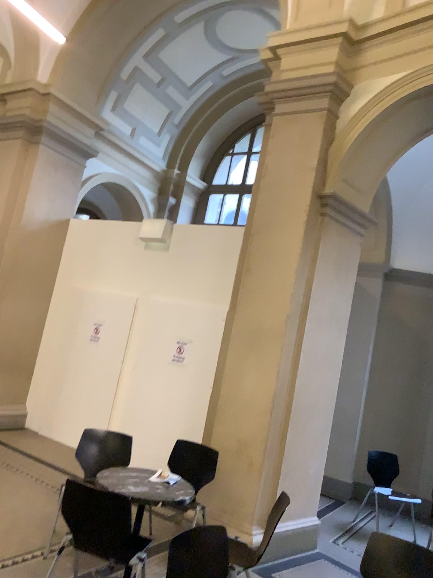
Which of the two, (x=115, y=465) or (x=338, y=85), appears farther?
(x=338, y=85)

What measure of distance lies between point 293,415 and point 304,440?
332 mm

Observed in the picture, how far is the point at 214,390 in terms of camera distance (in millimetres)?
4500

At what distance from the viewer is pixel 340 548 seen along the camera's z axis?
4.51 metres

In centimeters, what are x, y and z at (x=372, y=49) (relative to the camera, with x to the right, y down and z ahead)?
(138, -212, 430)

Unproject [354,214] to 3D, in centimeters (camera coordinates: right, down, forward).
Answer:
(134, -71, 472)

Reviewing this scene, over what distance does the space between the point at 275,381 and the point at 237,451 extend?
0.70m

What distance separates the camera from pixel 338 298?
14.9ft

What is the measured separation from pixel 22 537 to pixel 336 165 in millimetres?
3969

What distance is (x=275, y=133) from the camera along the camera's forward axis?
15.2ft

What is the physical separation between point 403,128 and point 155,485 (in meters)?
3.65

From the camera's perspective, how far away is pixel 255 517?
3.99 metres

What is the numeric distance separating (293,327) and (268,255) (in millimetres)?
703

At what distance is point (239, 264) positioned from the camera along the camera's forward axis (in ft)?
15.2

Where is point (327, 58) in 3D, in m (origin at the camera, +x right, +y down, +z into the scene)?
(1.01, -2.11, 4.45)

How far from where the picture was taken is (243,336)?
438 cm

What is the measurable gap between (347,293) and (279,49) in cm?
249

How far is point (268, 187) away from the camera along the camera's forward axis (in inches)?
181

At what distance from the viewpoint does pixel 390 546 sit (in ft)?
8.89

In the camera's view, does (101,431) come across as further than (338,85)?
No
